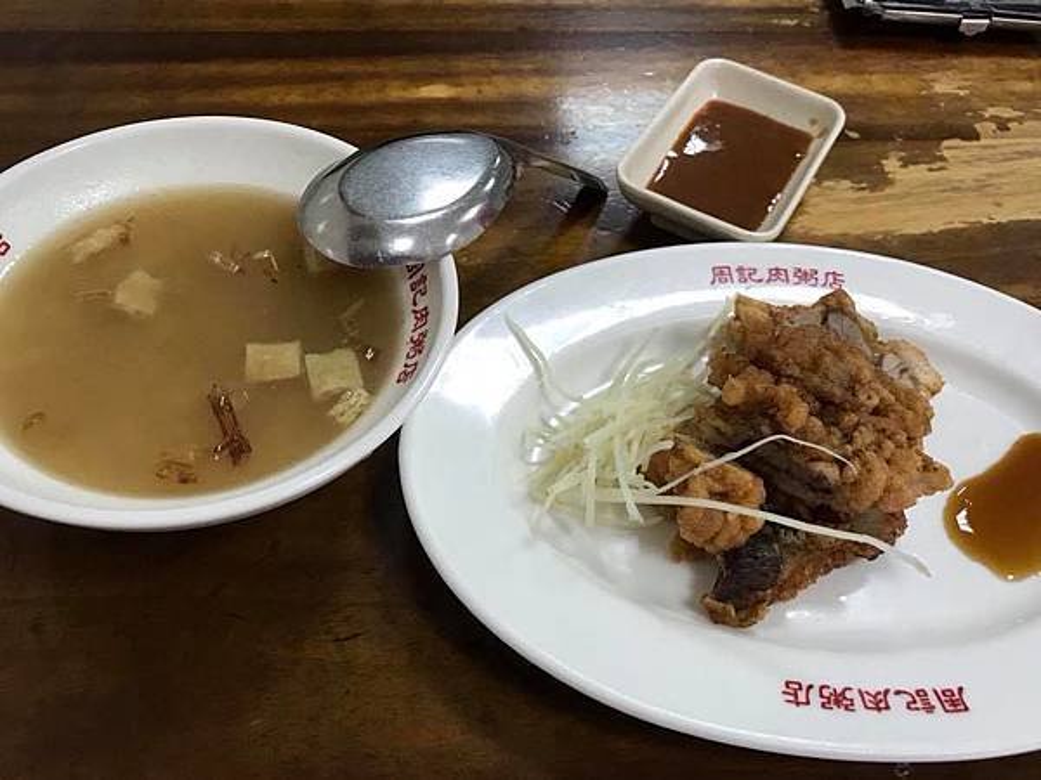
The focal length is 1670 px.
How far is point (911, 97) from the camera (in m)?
0.627
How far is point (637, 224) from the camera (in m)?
0.574
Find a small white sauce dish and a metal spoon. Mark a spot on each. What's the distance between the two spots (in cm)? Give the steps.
Small white sauce dish: at (745, 97), depth ≈ 60.7 cm
Metal spoon: at (419, 196), depth ≈ 50.4 cm
Difference across the image ≈ 12.2 cm
Depth difference = 60.7 - 50.4 = 10.3 cm
Distance = sqrt(difference across the image^2 + depth difference^2) = sqrt(12.2^2 + 10.3^2) = 16.0 cm
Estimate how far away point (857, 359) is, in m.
0.489
